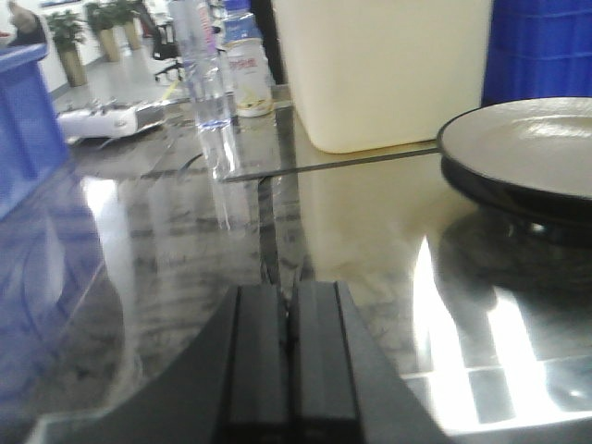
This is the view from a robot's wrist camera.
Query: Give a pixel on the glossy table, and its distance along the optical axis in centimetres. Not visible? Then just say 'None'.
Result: column 463, row 370, 25.3 centimeters
